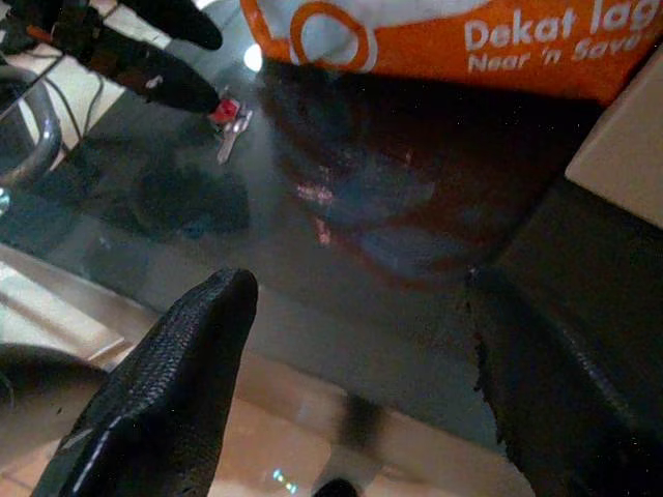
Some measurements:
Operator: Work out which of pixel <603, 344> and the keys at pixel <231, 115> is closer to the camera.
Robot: pixel <603, 344>
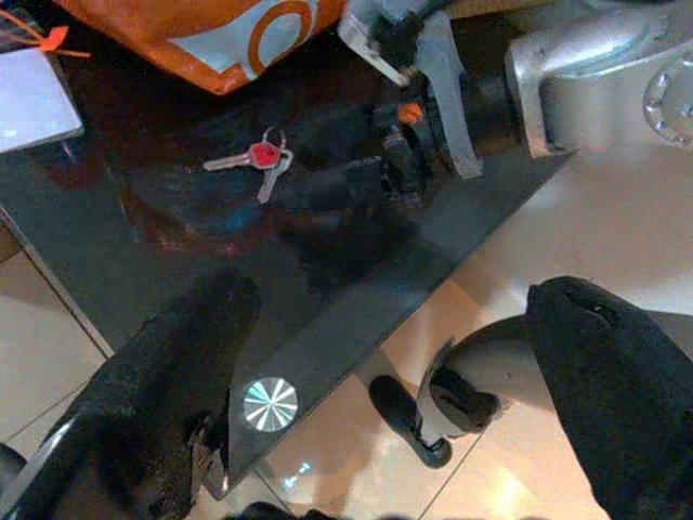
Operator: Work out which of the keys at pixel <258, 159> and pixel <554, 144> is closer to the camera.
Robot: pixel <554, 144>
